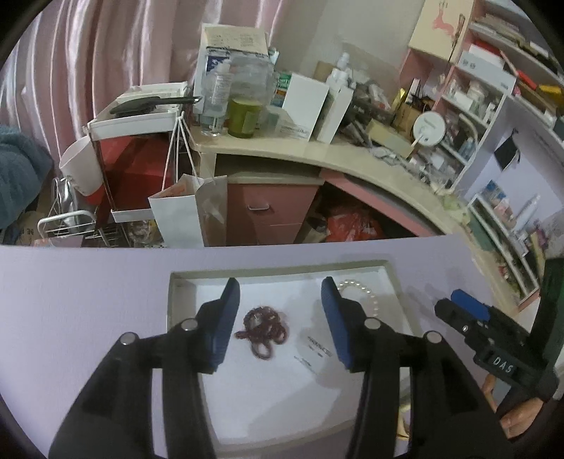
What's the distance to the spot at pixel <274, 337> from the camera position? around 20.9 centimetres
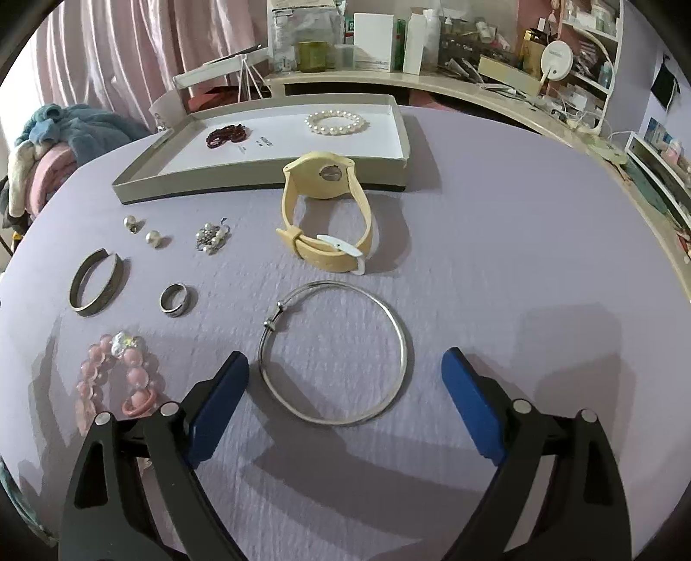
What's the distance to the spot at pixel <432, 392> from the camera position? around 10.9 centimetres
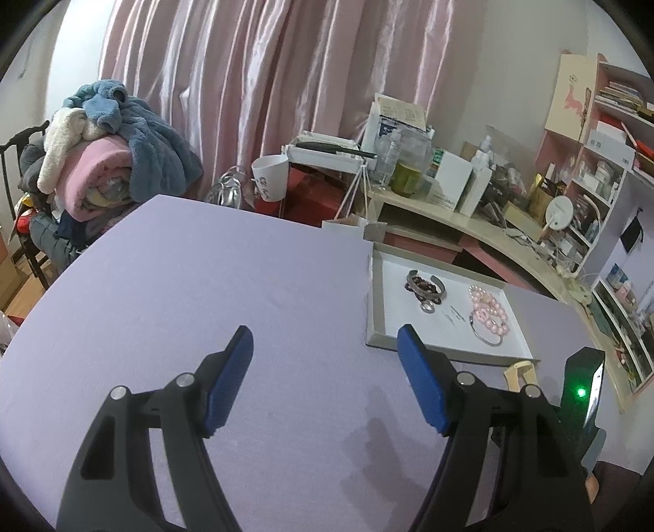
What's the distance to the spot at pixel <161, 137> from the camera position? around 71.6 centimetres
